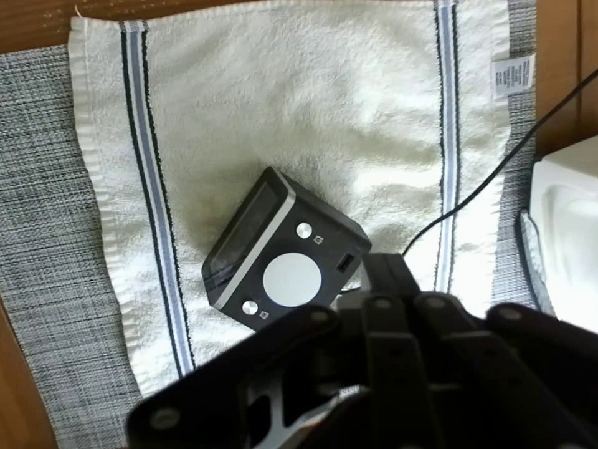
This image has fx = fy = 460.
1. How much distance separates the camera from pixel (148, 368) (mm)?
It's roughly 392 mm from the lens.
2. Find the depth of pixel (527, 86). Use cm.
Around 35.3 cm.
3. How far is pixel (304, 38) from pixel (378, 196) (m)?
Around 0.130 m.
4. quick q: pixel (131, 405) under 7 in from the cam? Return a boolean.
false
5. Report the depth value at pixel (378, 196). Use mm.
Maybe 364 mm.
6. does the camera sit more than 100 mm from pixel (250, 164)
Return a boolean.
true
